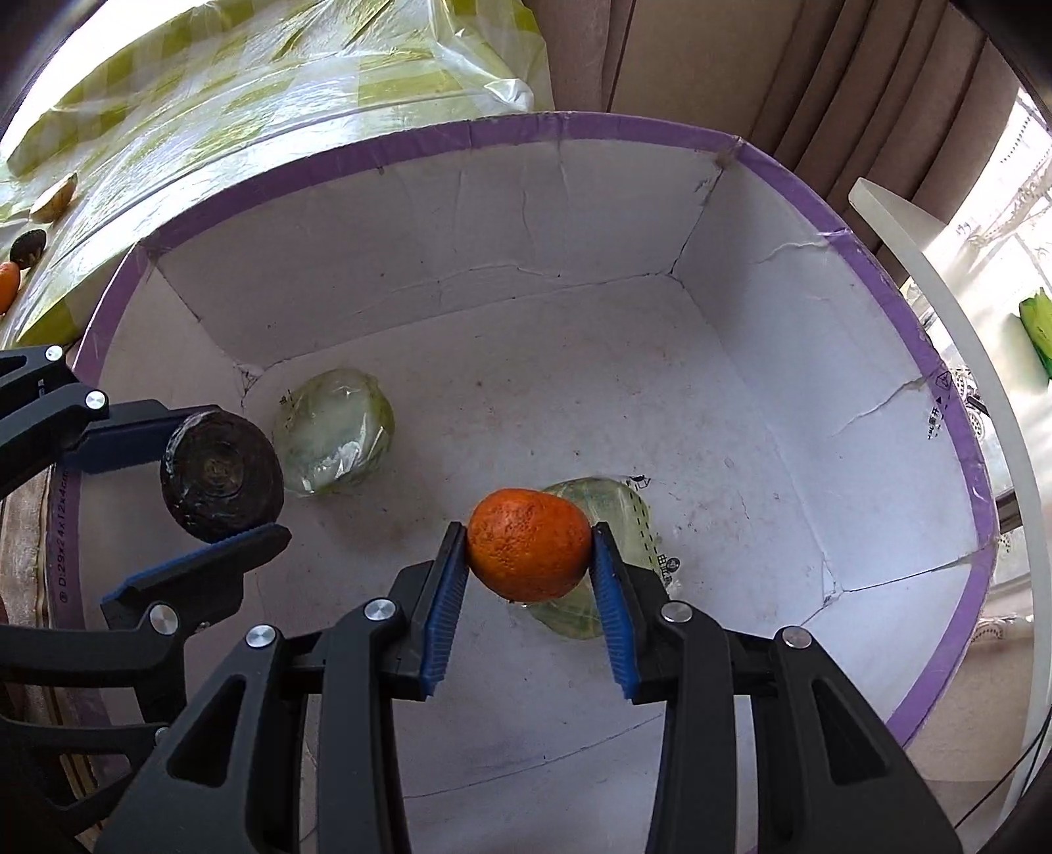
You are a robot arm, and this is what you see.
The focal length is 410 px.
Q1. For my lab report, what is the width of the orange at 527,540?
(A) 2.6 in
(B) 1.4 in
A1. B

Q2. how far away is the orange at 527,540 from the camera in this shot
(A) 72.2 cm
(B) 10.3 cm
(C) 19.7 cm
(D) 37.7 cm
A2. B

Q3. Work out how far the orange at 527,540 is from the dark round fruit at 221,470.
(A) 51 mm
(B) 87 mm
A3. B

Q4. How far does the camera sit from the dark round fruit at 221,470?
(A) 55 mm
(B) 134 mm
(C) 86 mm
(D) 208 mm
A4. C

